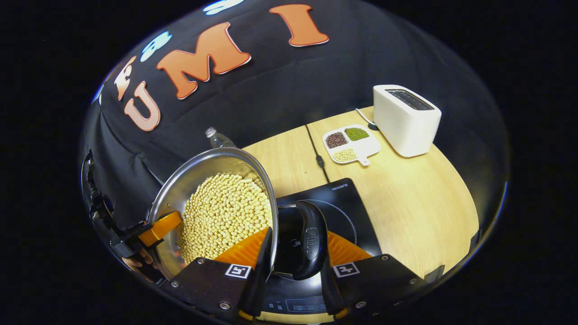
### The pot at <216, 212> is how far from the camera (cm)?
18.1

### How far does the camera sit from point <272, 87> (cm)?
43.5

### I need the depth offset of point <253, 113> relative to point <253, 270>, please. (in cm)
42.9

### In three-dimensional space, how far apart are the pot at <216, 212> and point <272, 87> (cm)?
46.5

### How far is point <192, 137> located from point <238, 155> (cm)?
46.2

### In the actual world, point <218, 262> is how far from point <324, 259> (cm)?
7.4

